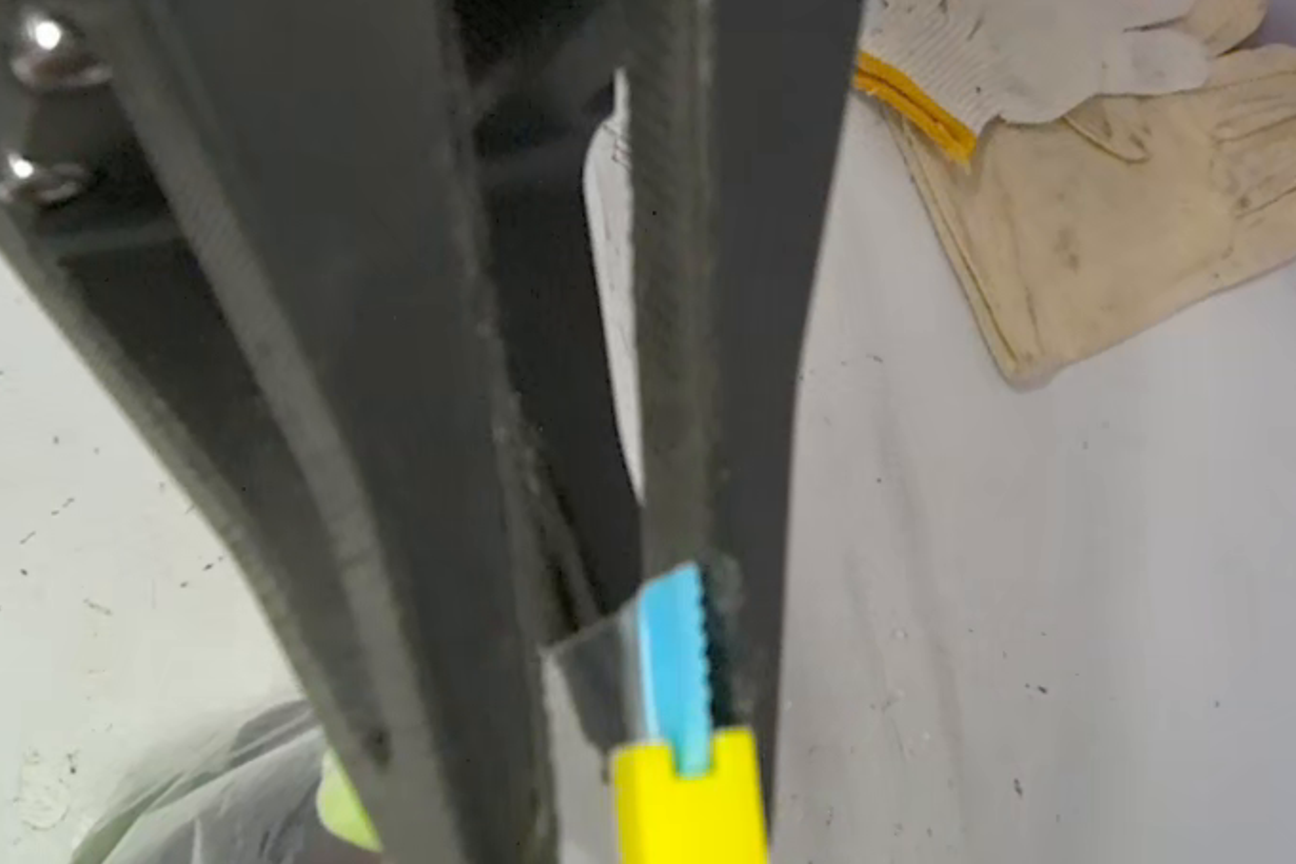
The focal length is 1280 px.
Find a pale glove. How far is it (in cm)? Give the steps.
Location: (1108, 217)
Endpoints: (1109, 96), (1156, 321)
Size in pixels = √((1156 − 1109)² + (321 − 96)²) = 230 px
True size ≈ 9.7 cm
Depth = focal length × true size / size in pixels = 1280 × 9.7 / 230 = 54.0 cm
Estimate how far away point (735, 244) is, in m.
0.09
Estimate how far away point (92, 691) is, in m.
0.35
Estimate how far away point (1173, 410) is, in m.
0.54
